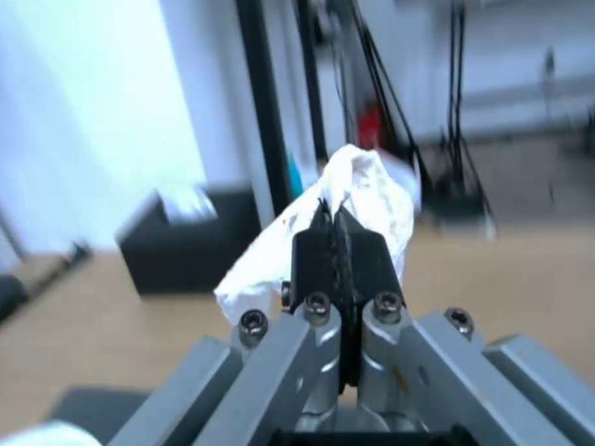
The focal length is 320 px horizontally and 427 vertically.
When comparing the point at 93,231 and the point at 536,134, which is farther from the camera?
the point at 536,134

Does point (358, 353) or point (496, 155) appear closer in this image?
point (358, 353)

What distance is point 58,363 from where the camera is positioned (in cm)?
49.0

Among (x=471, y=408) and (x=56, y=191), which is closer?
(x=471, y=408)

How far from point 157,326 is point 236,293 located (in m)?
0.390

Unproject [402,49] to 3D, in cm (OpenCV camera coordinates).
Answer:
(82.9, -102.8, 247.8)

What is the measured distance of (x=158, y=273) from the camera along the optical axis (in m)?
0.511

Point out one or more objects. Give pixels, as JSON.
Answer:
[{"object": "crumpled tissue", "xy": [369, 185]}]

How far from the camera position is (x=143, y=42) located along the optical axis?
0.496 m

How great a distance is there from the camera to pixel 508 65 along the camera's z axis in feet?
7.750

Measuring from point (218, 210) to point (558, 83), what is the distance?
288.4cm

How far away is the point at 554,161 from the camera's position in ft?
7.235

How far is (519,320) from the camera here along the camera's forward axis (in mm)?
374

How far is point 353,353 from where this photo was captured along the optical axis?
0.104m

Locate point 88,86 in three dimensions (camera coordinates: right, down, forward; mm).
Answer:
(-357, -175, 547)

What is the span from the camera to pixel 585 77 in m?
2.281

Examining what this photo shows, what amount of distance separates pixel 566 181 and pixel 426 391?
261.3 centimetres

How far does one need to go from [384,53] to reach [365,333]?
8.952ft
